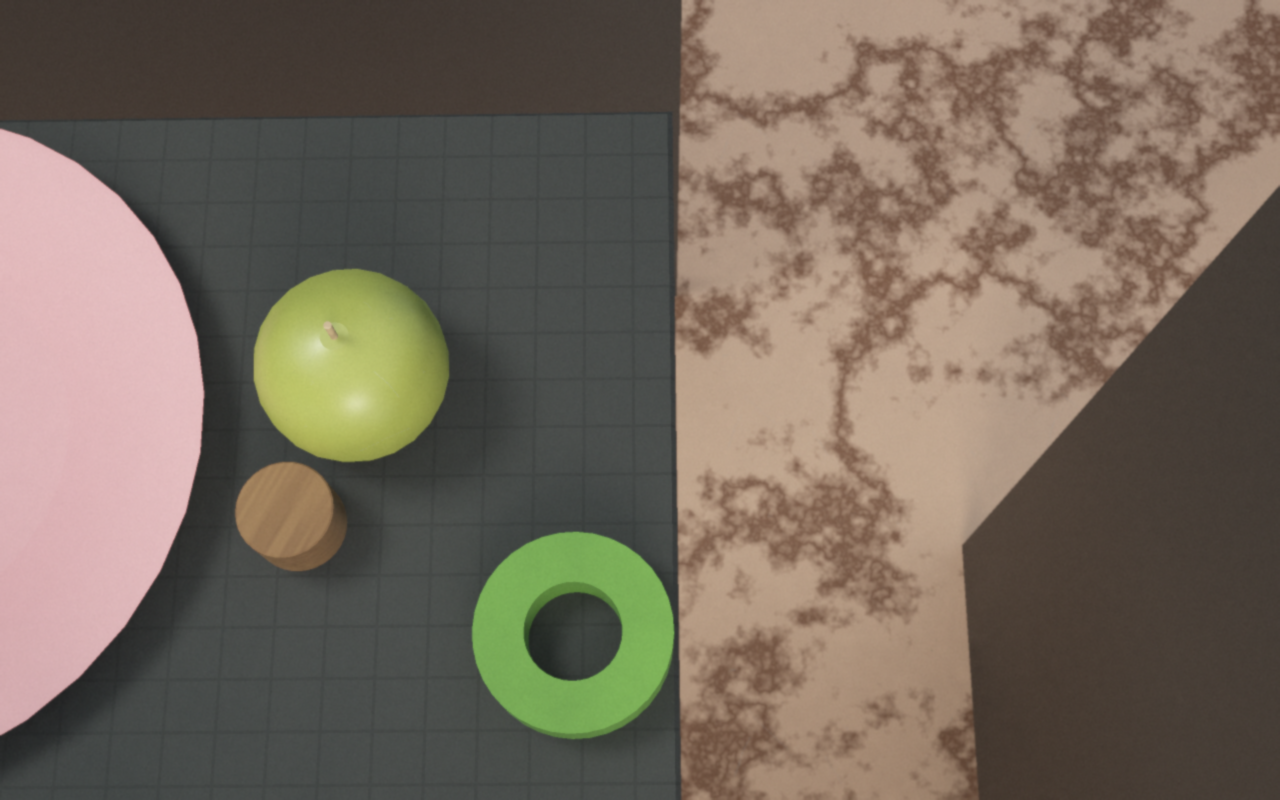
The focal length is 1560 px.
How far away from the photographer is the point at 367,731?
0.512 metres

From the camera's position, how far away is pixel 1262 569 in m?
0.690

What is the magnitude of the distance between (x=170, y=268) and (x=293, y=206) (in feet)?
0.169

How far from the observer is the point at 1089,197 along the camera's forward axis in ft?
4.861

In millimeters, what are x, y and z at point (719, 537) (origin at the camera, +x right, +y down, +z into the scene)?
(71, 123, 1391)

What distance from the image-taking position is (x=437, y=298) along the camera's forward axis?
1.826 feet

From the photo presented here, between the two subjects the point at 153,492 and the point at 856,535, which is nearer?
the point at 153,492

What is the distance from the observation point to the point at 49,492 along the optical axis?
1.751ft

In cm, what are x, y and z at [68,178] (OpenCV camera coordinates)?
(-20.3, -7.9, 55.4)

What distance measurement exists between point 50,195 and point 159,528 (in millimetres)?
131

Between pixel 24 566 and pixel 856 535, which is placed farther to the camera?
pixel 856 535

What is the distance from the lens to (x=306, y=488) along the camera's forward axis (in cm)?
51.2

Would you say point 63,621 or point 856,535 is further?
point 856,535

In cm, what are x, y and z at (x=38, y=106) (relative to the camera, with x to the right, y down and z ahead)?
(-42.2, -20.6, 109.6)

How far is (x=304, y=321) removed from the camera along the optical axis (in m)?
0.493

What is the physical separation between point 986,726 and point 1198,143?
610 millimetres

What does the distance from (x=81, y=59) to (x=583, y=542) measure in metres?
0.686

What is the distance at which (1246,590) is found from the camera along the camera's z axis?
2.327ft

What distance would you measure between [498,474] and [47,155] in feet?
0.651

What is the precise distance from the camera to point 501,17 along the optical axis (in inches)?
38.83

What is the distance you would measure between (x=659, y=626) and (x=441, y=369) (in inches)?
4.31
